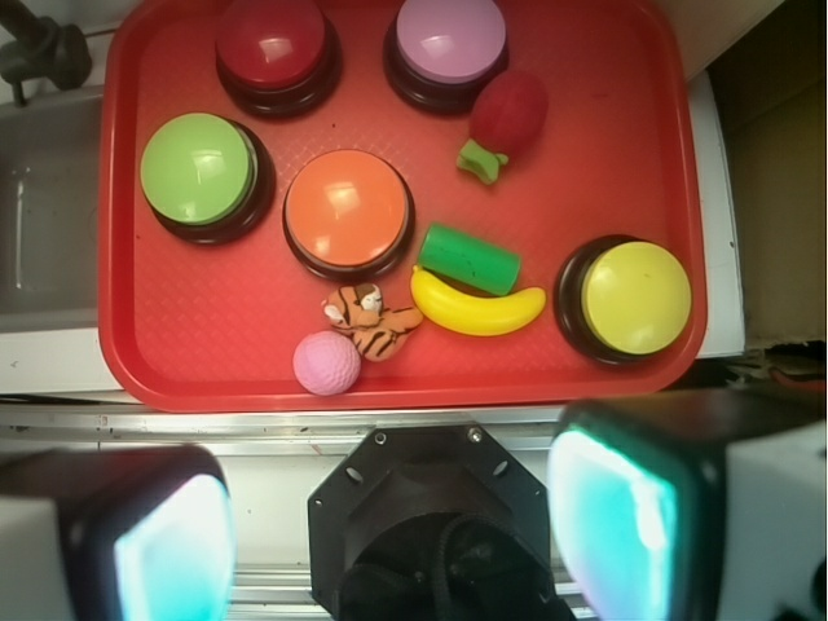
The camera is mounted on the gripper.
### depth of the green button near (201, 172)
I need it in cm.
That's 26.1 cm.

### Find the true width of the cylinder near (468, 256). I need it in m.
0.030 m or so.

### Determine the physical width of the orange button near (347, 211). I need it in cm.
roughly 7.9 cm

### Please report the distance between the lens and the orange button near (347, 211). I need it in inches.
Its depth is about 10.2 in.

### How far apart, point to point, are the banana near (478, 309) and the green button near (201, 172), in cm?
About 19.3 cm.

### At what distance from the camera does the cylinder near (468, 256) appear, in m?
Looks like 0.266 m.

